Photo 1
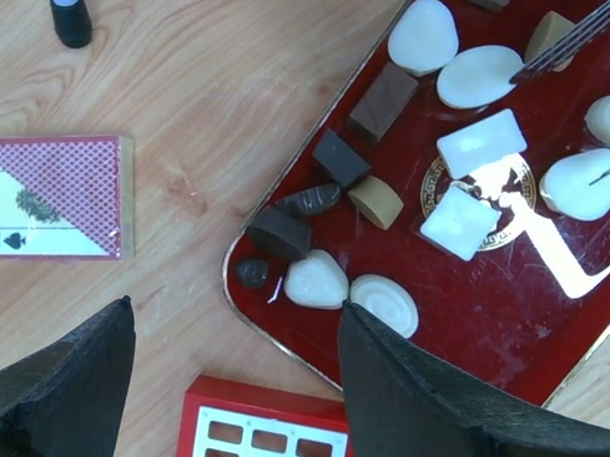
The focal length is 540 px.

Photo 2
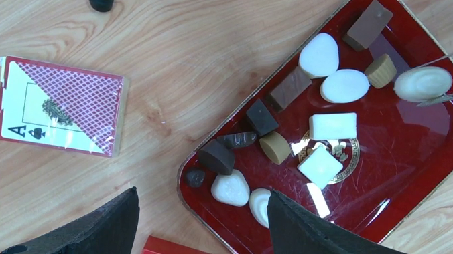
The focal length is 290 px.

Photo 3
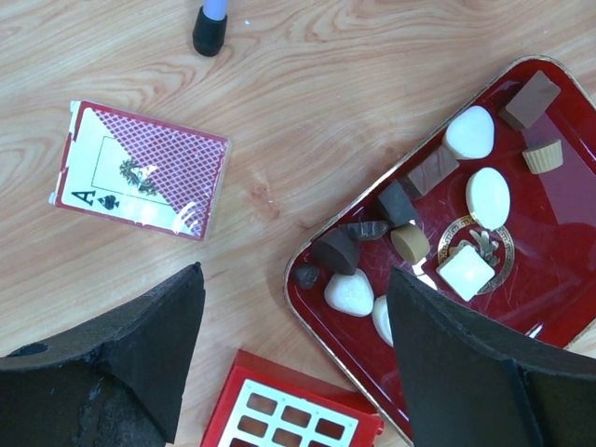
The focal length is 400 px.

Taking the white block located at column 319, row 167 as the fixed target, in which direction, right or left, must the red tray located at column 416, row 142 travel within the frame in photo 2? Left.
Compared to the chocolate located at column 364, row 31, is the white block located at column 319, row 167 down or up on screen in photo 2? Down.
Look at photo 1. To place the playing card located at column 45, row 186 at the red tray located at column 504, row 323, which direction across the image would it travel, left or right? Right.
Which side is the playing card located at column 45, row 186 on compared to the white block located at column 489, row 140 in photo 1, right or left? Left.
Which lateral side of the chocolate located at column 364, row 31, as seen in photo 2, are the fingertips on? Left.
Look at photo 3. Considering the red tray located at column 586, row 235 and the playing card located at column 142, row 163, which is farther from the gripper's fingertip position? The red tray.
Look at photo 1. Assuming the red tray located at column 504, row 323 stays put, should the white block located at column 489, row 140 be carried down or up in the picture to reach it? Down.
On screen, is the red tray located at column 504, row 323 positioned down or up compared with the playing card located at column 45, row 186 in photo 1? Down.
